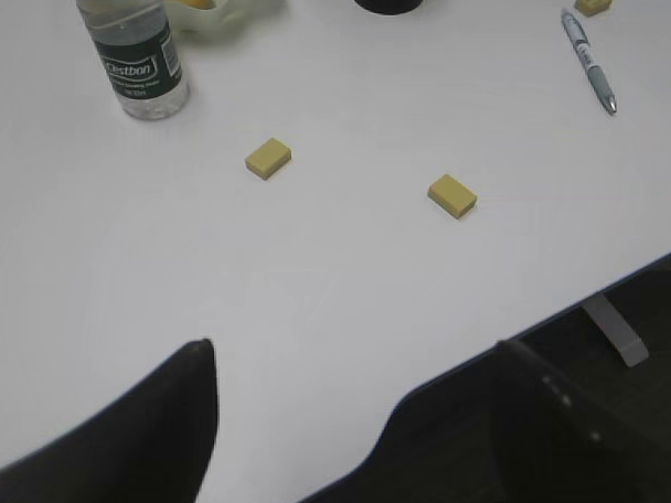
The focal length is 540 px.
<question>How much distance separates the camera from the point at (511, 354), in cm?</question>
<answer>Roughly 10.9 centimetres.</answer>
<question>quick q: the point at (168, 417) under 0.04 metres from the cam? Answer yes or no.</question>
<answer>no</answer>
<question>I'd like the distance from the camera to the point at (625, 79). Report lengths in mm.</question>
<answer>Roughly 501 millimetres.</answer>
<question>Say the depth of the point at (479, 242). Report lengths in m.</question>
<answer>Estimated at 0.403 metres.</answer>
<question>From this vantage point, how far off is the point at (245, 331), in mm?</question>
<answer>362 millimetres.</answer>
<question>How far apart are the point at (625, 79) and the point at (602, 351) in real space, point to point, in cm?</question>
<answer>roughly 79.4 centimetres</answer>
